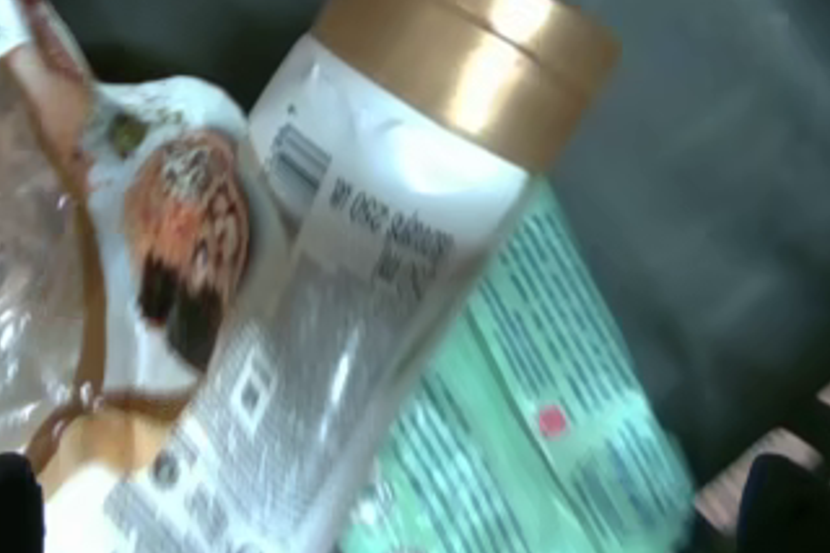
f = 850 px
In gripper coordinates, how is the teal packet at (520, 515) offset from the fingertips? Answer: right: 1.2 in, then down: 2.6 in, then forward: 2.4 in
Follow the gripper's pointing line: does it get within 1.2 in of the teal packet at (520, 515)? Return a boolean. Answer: false
